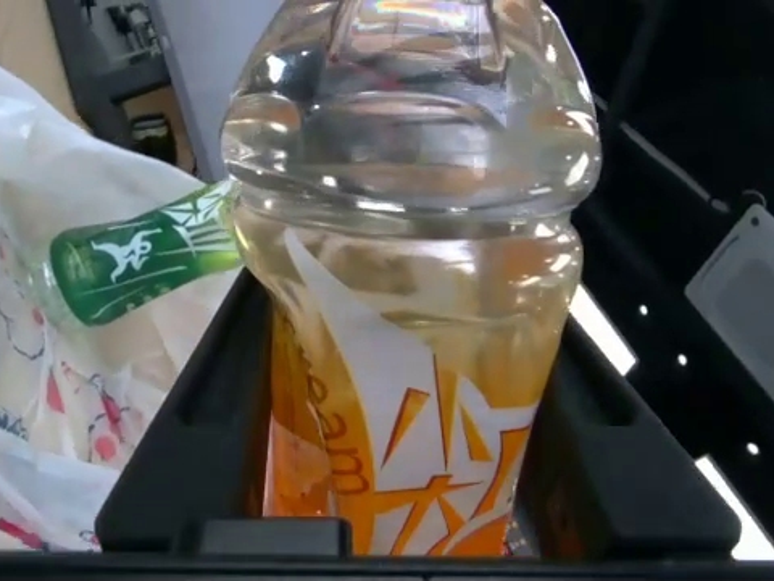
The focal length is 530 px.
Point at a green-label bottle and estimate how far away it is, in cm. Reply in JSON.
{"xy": [134, 263], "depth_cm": 35.9}
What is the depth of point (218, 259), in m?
0.373
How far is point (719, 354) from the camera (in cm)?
283.5
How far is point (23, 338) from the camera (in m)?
0.314
